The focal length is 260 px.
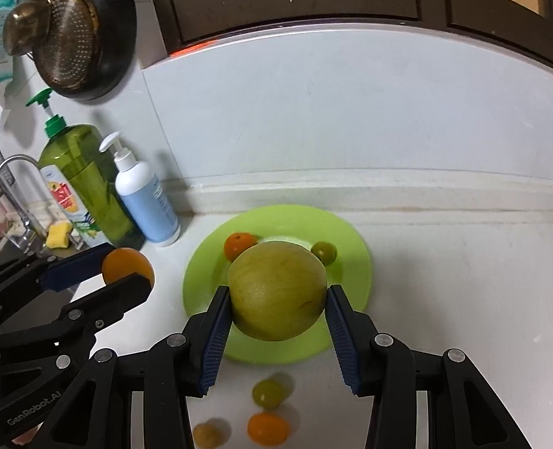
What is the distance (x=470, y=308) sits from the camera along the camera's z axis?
21.9 centimetres

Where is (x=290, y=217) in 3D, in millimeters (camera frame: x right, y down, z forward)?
(19, -9, 352)

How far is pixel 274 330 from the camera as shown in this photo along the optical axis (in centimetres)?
10.7

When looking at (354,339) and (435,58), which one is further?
(435,58)

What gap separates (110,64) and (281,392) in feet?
1.38

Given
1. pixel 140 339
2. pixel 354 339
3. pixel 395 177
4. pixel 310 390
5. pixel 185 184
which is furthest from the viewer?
pixel 185 184

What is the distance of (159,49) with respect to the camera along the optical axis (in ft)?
0.93

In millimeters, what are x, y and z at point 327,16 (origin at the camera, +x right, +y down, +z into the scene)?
(66, -270, 246)

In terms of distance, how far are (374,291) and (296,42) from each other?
291 mm

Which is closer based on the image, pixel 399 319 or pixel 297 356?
pixel 297 356

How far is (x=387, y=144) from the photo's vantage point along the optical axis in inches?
11.76

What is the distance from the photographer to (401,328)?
0.23 meters

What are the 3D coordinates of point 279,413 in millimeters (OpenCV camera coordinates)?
(2, 175, 190)

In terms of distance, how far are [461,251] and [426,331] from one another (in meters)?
0.13

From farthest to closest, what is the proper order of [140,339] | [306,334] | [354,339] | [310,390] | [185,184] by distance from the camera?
[185,184]
[140,339]
[306,334]
[310,390]
[354,339]

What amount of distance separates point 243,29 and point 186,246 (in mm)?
328

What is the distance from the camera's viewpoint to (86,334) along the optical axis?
8.3 centimetres

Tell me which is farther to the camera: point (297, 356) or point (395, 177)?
point (395, 177)

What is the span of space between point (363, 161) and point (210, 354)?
311mm

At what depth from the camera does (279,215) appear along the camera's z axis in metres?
0.36

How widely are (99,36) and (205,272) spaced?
335 mm

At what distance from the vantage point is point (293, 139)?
12.56 inches

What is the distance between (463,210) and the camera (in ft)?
1.06
